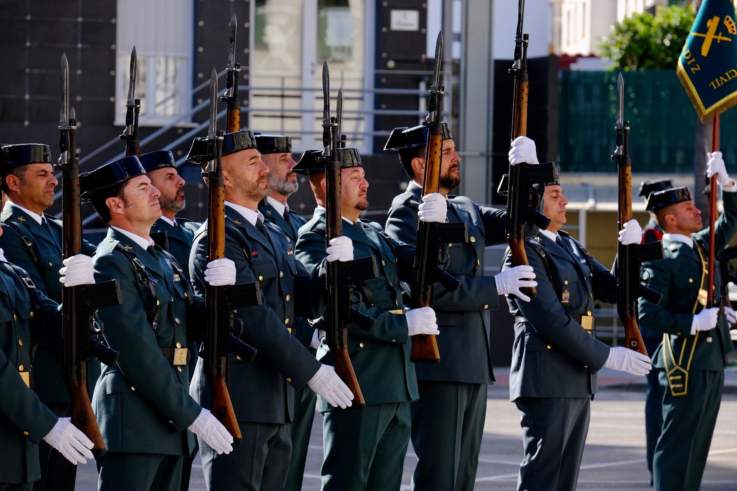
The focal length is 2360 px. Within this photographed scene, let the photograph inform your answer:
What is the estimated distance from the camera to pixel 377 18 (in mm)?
31312

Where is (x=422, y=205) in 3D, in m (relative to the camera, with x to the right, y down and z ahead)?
(0.26, -0.19, 11.20)

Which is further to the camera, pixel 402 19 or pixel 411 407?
pixel 402 19

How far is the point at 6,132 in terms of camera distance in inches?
1112

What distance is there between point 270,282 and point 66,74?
1740mm

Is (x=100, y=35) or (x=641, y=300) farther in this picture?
(x=100, y=35)

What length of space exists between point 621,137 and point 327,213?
2.58 meters

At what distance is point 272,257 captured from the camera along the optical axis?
10430 mm

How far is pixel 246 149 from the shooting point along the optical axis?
417 inches

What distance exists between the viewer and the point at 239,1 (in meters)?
29.8

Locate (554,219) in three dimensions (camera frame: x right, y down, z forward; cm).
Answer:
(100, -14, 1276)

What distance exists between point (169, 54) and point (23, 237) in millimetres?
18587

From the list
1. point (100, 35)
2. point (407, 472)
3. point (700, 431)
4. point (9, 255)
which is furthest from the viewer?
point (100, 35)

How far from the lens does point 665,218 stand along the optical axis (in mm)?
15359

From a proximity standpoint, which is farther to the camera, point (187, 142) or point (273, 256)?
point (187, 142)

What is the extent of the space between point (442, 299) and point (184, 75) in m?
18.4

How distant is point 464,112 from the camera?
32.1 metres

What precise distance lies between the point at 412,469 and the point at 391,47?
1477cm

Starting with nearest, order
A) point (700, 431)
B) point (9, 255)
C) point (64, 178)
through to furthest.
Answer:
1. point (64, 178)
2. point (9, 255)
3. point (700, 431)

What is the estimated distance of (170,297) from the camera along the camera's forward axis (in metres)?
9.52

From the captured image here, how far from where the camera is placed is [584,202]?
3812 cm

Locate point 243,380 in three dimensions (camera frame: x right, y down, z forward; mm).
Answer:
(-529, 575, 10008)

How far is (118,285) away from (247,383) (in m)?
1.41
